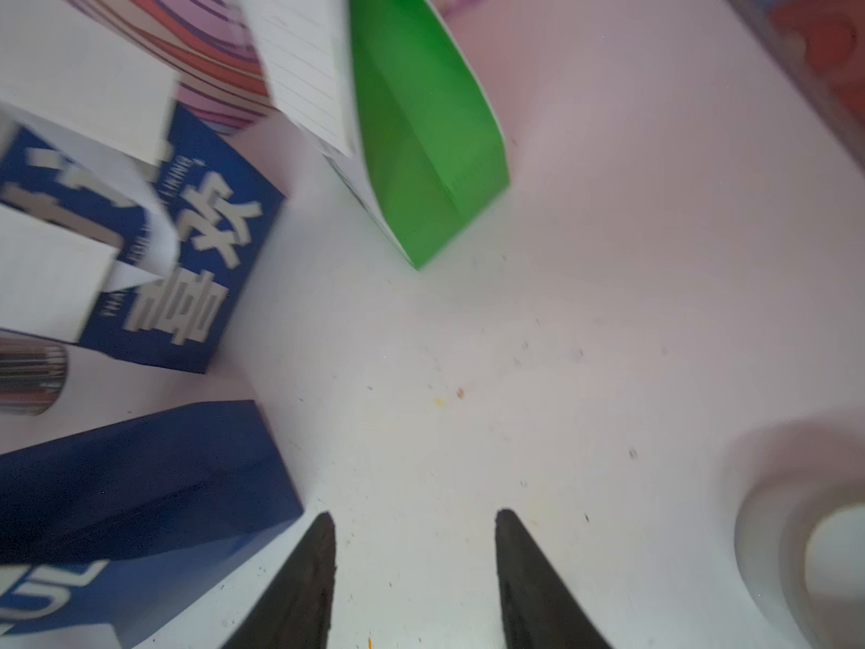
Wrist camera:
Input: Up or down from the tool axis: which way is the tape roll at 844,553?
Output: Down
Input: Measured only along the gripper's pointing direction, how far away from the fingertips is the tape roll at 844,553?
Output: 6.3 centimetres
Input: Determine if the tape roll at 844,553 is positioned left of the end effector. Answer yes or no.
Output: No
